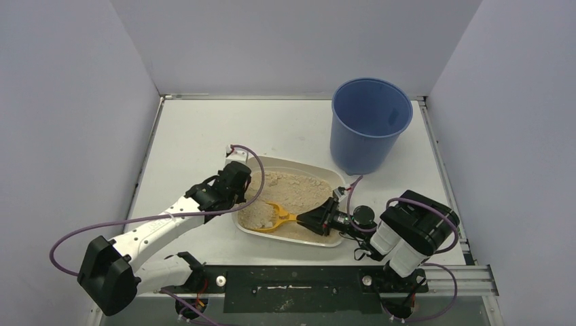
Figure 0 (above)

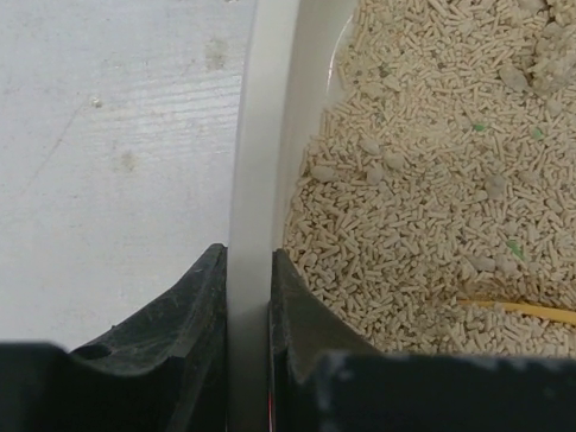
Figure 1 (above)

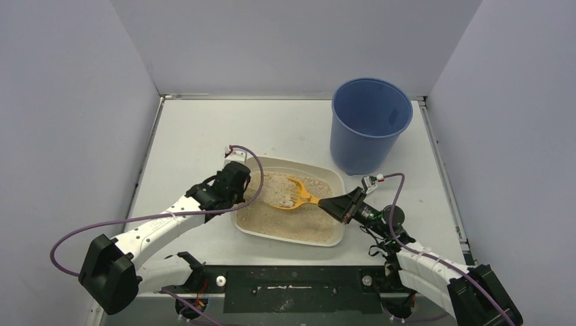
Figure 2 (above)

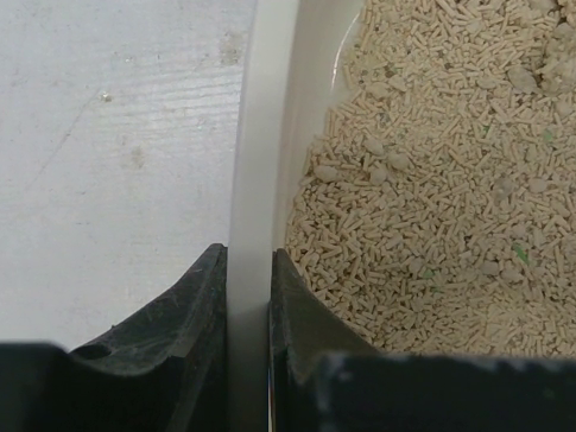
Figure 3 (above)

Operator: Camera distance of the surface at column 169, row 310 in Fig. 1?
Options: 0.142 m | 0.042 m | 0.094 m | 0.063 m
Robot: 0.094 m
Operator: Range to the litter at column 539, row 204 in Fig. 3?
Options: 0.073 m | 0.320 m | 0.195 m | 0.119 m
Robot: 0.195 m
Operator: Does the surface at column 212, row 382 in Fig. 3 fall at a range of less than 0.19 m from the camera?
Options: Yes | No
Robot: Yes
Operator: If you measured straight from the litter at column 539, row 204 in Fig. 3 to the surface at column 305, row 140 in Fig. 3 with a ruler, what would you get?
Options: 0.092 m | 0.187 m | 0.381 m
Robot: 0.092 m
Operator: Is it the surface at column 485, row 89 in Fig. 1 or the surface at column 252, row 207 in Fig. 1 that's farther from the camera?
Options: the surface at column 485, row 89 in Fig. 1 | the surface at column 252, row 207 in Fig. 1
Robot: the surface at column 485, row 89 in Fig. 1
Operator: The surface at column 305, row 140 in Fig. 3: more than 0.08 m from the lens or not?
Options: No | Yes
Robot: Yes
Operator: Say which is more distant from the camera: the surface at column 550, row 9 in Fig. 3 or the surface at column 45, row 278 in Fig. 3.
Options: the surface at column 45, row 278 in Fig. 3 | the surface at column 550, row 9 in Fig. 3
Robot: the surface at column 45, row 278 in Fig. 3
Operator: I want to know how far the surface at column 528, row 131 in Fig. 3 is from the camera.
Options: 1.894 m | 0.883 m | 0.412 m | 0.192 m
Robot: 0.192 m
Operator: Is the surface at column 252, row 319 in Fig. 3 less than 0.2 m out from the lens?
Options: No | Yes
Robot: Yes
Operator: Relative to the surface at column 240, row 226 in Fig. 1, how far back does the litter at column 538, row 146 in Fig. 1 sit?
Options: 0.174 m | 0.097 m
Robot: 0.097 m
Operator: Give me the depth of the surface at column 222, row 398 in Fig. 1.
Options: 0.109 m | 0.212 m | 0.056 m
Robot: 0.109 m
